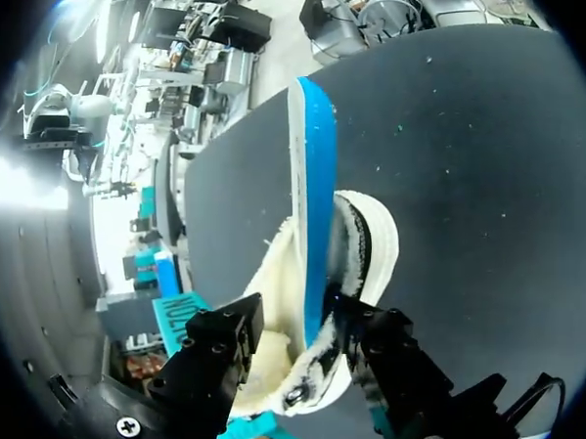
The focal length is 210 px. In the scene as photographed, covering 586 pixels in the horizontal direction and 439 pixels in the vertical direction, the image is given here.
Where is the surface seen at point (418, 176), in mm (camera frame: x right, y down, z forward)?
(83, -29, 118)

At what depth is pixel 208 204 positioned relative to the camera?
0.41 meters

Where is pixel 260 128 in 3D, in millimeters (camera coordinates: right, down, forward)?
(-43, -120, 253)

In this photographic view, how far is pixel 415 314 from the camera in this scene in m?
0.12

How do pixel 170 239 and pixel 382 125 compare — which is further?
pixel 170 239

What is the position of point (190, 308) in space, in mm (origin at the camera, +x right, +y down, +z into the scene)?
(-283, 242, 480)

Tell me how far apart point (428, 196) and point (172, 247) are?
1.34 metres

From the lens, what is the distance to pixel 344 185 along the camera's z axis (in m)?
0.16

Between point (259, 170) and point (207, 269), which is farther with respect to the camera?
point (207, 269)

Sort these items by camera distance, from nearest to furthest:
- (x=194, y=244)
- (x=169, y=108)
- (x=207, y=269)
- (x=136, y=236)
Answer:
(x=207, y=269), (x=194, y=244), (x=169, y=108), (x=136, y=236)

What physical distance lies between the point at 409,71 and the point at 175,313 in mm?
631

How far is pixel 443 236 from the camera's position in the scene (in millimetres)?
107

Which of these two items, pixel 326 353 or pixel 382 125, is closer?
pixel 326 353

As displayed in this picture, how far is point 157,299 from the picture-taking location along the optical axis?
50.4 cm

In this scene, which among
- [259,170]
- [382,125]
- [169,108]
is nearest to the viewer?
[382,125]

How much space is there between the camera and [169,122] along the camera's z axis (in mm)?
2961

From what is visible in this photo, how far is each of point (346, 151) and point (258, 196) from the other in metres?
0.14

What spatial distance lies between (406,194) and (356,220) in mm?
46

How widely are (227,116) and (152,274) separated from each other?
1691 mm

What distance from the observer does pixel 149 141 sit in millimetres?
3009

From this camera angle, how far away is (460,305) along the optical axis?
0.10m

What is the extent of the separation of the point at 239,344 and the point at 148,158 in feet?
14.04

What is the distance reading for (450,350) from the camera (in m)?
0.10
